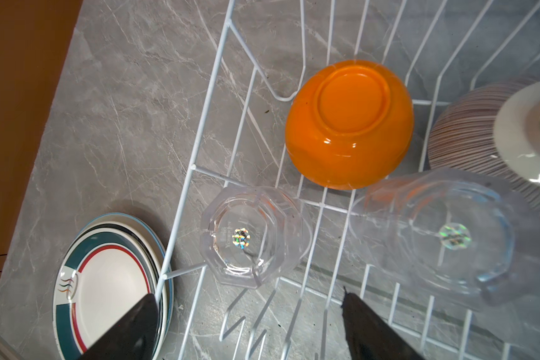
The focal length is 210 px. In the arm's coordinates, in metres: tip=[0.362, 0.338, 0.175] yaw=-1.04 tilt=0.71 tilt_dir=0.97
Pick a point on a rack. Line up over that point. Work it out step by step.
Rack: pixel (255, 340)
Where the gripper would land: (271, 277)
Gap right in the image ≈ -0.048 m
Gap up in the image ≈ -0.095 m
Image right, in the arm's axes = (cos(yaw), sin(yaw)) = (cos(-1.04), sin(-1.04)) = (0.506, -0.862)
Image up, in the arm's axes = (-sin(yaw), cos(yaw)) = (0.862, 0.506)
Move = gap right · image right + gap up · image up = -0.048 · (0.506, -0.862) + (-0.095) · (0.862, 0.506) = (-0.106, -0.007) m
Goal = tip + move = (0.362, 0.338) + (-0.106, -0.007) = (0.256, 0.331) m
Distance to move = √((-0.106)² + (-0.007)²) = 0.106 m
Lined up to begin with (within 0.02 m)? 0.106 ≥ 0.02, so no
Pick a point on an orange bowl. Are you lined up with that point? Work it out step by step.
Orange bowl: pixel (350, 122)
Where the gripper would land: (271, 277)
Gap right in the image ≈ 0.057 m
Gap up in the image ≈ 0.105 m
Image right, in the arm's axes = (cos(yaw), sin(yaw)) = (cos(-1.04), sin(-1.04)) = (0.506, -0.862)
Image up, in the arm's axes = (-sin(yaw), cos(yaw)) = (0.862, 0.506)
Move = gap right · image right + gap up · image up = 0.057 · (0.506, -0.862) + 0.105 · (0.862, 0.506) = (0.119, 0.004) m
Goal = tip + move = (0.362, 0.338) + (0.119, 0.004) = (0.481, 0.342) m
Distance to move = √(0.119² + 0.004²) = 0.119 m
Lined up (within 0.02 m)? 0.119 ≥ 0.02, so no
